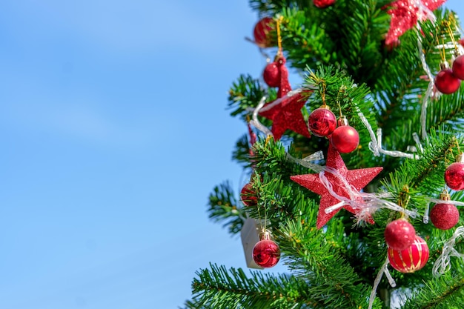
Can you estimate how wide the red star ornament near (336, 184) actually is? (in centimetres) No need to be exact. 14 cm
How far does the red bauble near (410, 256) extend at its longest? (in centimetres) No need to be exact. 6 cm
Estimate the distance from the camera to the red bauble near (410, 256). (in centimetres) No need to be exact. 133 cm
